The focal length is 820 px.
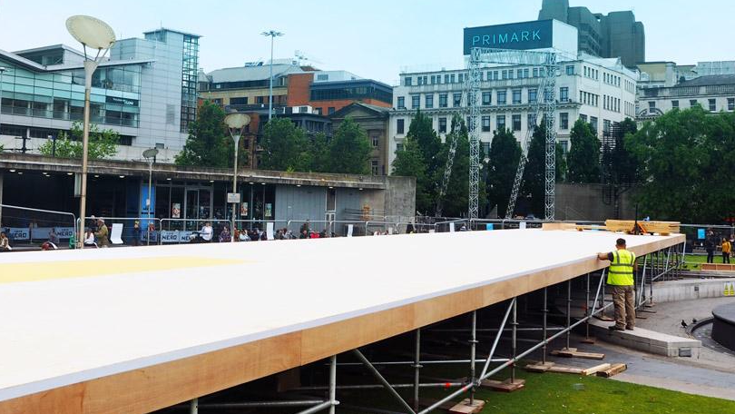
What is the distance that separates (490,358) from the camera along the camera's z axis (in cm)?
1243

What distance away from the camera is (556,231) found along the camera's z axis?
36.7 meters

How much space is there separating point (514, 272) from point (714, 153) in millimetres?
66271

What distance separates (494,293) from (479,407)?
1.77 m

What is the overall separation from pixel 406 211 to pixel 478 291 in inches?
1877

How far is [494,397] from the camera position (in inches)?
520

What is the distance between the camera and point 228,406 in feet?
22.0

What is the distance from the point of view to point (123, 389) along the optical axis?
16.3 feet

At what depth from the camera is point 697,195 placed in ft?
239

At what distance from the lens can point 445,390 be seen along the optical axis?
1325 cm

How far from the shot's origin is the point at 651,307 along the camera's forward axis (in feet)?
103

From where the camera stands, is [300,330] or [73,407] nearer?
[73,407]

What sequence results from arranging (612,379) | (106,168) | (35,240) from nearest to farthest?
(612,379)
(35,240)
(106,168)

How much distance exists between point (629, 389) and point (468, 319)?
5181 mm

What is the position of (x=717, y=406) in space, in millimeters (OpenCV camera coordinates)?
(5539, 3158, 13165)

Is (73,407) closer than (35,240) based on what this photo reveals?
Yes

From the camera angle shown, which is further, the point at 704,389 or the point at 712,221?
the point at 712,221

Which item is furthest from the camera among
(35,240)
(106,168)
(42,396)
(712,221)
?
(712,221)

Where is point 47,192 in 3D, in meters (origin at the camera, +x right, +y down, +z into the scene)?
(-22.15, -0.98, 55.92)

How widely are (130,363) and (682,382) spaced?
12959mm

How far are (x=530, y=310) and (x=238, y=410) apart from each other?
15.2 metres

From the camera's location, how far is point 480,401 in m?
12.3

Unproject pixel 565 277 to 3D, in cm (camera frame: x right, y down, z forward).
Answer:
(378, 134, 1577)
